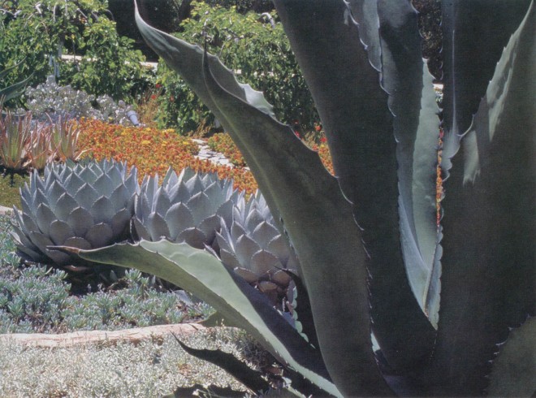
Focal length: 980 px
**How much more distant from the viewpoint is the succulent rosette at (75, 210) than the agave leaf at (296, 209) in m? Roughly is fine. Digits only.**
1.7

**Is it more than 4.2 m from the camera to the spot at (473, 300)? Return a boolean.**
false

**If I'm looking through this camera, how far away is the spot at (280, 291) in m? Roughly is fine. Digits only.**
3.6

